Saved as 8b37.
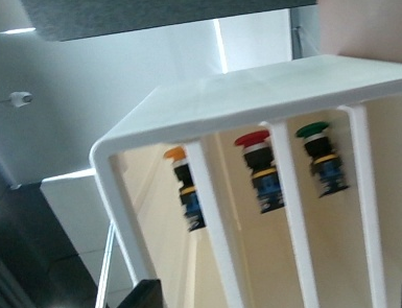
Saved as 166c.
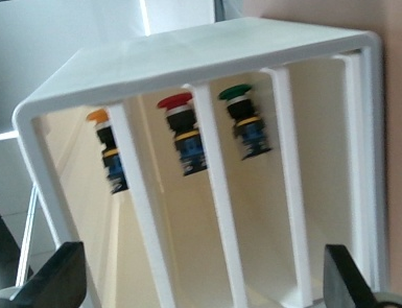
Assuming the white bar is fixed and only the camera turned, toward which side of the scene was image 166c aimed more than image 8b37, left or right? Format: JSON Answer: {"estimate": "right"}
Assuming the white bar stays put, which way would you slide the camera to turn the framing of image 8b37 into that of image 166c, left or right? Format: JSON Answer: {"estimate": "right"}
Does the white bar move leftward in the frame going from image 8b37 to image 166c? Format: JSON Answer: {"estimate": "yes"}
